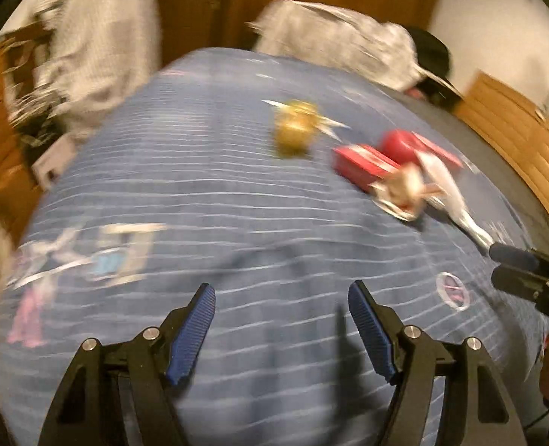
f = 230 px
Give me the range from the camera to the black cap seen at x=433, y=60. approx. 115.6 cm
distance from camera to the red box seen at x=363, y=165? approx. 22.4 cm
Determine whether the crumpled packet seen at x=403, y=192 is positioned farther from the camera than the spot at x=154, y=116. nope
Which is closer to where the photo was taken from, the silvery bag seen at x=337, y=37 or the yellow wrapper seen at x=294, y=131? the yellow wrapper
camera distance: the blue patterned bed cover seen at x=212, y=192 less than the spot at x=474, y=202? yep
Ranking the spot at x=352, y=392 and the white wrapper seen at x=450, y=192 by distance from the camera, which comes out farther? the white wrapper seen at x=450, y=192
